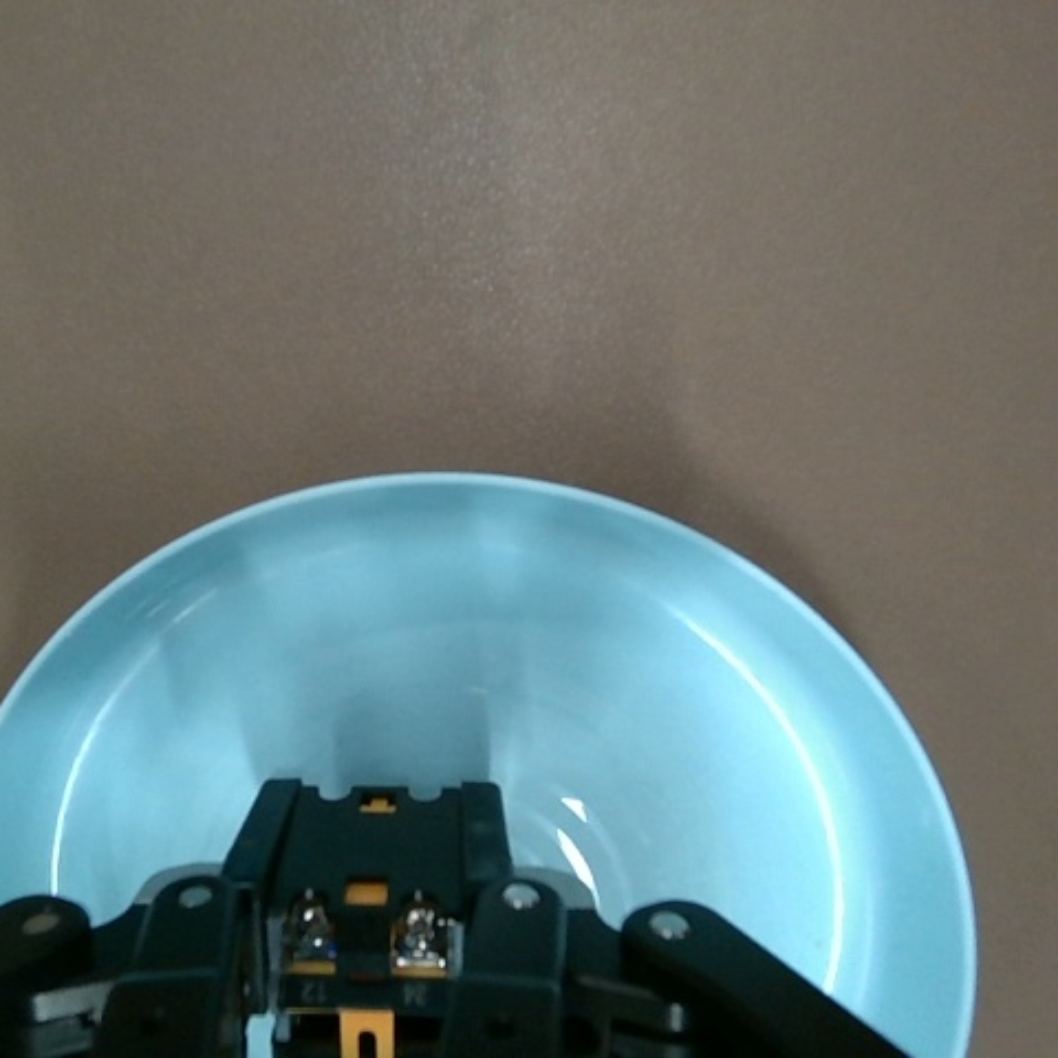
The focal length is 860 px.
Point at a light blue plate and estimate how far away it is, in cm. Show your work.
Pixel: (682, 737)
Endpoints: (21, 680), (942, 796)
Size in pixels = sqrt((942 - 21)**2 + (796 - 680)**2) = 928 px
Real size ~ 16.1 cm
Depth = focal length * real size / size in pixels = 860 * 16.1 / 928 = 14.9 cm
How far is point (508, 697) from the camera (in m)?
0.160
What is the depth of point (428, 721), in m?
0.162
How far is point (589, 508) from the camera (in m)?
0.146
